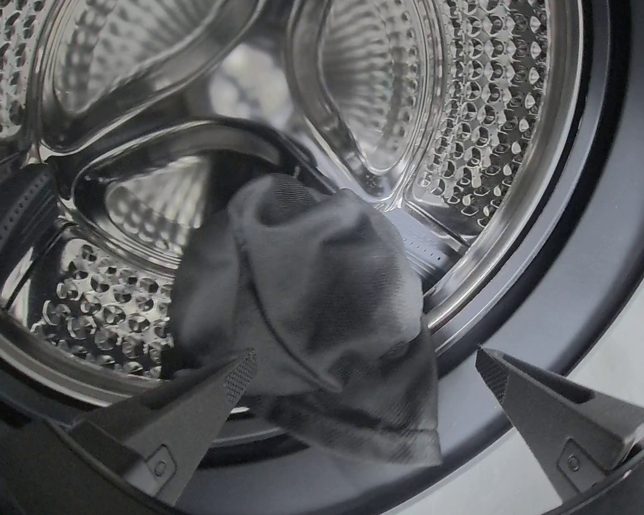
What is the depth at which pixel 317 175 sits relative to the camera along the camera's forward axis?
0.917ft

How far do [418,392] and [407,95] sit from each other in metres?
0.38

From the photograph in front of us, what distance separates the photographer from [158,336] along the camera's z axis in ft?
0.71

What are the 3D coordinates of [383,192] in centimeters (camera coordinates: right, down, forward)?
(9.1, -9.8, 33.6)

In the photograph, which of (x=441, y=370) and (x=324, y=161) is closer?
(x=441, y=370)

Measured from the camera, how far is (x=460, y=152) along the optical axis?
248 mm

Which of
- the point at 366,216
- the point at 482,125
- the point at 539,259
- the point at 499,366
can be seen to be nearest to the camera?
the point at 499,366

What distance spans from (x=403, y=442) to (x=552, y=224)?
147mm

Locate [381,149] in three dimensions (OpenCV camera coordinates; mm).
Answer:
(84, -159, 315)

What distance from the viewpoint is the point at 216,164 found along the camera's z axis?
0.771ft

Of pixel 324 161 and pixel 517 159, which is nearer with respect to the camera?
pixel 517 159

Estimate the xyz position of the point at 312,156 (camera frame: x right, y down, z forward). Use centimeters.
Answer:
(-1.4, -11.9, 26.5)

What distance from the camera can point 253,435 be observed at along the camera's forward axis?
0.343 ft

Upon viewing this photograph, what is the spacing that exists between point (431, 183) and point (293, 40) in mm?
252

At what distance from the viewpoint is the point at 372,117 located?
0.29 meters

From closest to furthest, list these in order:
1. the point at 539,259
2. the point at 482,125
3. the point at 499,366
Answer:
the point at 499,366 < the point at 539,259 < the point at 482,125

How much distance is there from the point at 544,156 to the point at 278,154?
0.24 meters

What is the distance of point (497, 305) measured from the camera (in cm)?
12.1

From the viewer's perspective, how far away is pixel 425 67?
24.9 cm

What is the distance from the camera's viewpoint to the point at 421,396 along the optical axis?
11.0 cm

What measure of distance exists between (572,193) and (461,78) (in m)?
0.23

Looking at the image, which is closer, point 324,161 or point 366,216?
point 366,216

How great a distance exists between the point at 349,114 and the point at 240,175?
0.515 ft
